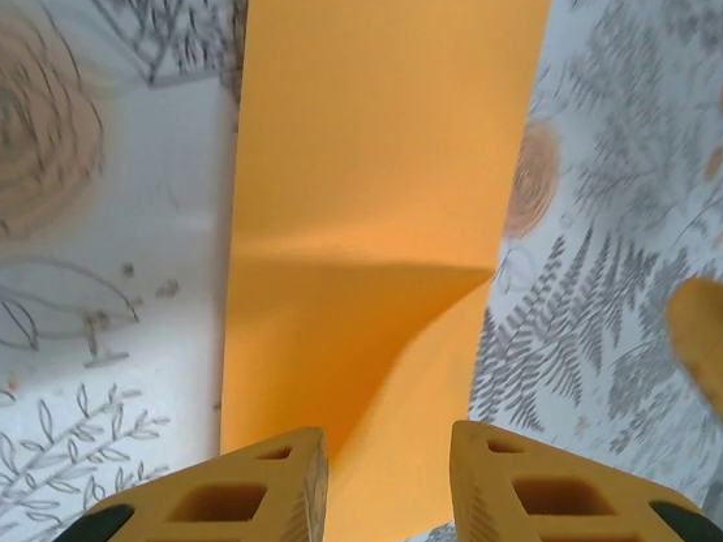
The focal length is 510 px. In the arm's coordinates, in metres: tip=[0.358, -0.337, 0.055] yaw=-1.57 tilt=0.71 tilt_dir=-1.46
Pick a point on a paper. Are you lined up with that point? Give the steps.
Paper: pixel (384, 167)
Where the gripper would land if lowered straight down: (271, 353)
Error right in the image ~ 0.037 m
Error up in the image ~ 0.041 m
Image right, in the arm's axes = (cos(yaw), sin(yaw)) = (cos(-1.57), sin(-1.57)) = (0.001, -1.000)
Image up, in the arm's axes = (-sin(yaw), cos(yaw)) = (1.000, 0.001)
Move = error right * image right + error up * image up = 0.037 * (0.001, -1.000) + 0.041 * (1.000, 0.001) = (0.041, -0.037) m
Goal = tip + move = (0.358, -0.337) + (0.041, -0.037) = (0.399, -0.374) m
Length of the move = sqrt(0.041**2 + (-0.037)**2) = 0.055 m
Lined up (within 0.02 m)? 0.055 >= 0.02, so no
